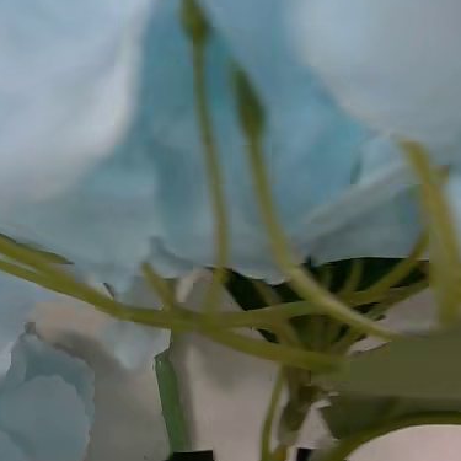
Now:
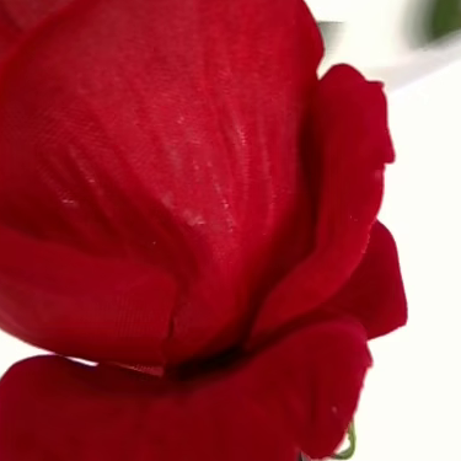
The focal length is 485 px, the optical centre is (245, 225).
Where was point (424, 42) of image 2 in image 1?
out of view
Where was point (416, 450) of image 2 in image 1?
out of view
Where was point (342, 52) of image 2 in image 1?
out of view
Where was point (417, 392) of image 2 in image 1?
out of view
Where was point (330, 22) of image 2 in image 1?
out of view
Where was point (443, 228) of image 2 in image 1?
out of view
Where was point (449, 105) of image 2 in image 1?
out of view
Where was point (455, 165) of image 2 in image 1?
out of view
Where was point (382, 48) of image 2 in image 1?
out of view
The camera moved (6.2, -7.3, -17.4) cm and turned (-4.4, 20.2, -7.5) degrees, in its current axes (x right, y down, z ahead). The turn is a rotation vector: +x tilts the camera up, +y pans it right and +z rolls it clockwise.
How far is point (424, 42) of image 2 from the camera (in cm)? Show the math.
Same point in image 1: out of view, so can't triangulate
Depth ≈ 31.4 cm
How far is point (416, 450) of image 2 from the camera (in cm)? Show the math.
Same point in image 1: out of view, so can't triangulate
Depth ≈ 30.6 cm
